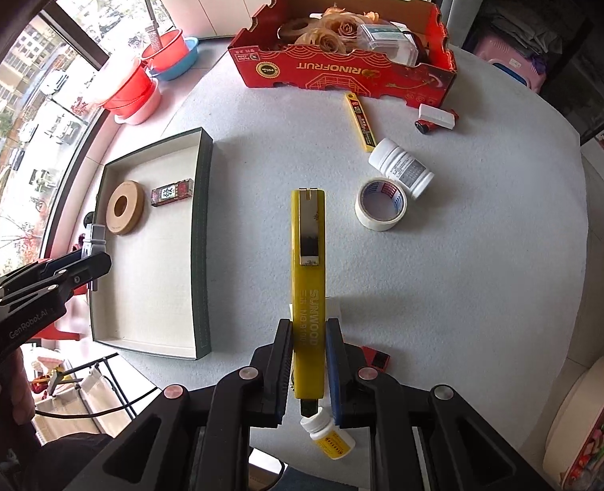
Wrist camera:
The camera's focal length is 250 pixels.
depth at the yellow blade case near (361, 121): 0.279 m.
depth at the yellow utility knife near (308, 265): 0.114 m.
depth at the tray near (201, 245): 0.274 m.
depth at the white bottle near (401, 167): 0.233 m.
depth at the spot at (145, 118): 1.047 m.
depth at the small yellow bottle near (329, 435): 0.199 m.
